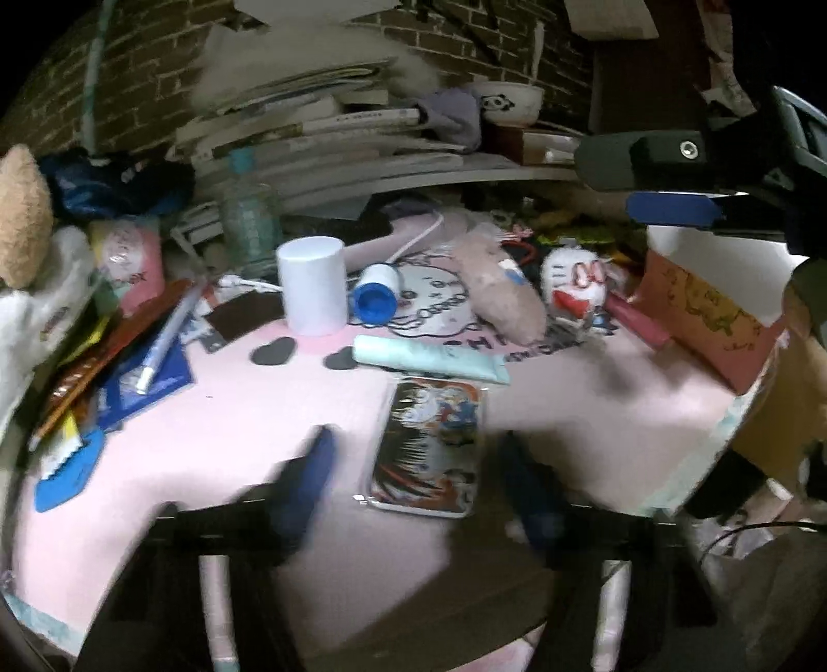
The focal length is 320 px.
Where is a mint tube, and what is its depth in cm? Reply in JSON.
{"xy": [429, 357], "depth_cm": 16.3}
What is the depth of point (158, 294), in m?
0.196
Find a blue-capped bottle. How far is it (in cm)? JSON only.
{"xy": [378, 295], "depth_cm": 19.3}
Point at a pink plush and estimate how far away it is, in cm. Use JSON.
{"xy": [502, 295], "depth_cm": 17.2}
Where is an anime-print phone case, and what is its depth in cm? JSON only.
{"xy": [429, 445], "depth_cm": 12.8}
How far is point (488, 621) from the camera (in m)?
0.074
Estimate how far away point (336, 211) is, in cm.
24.4
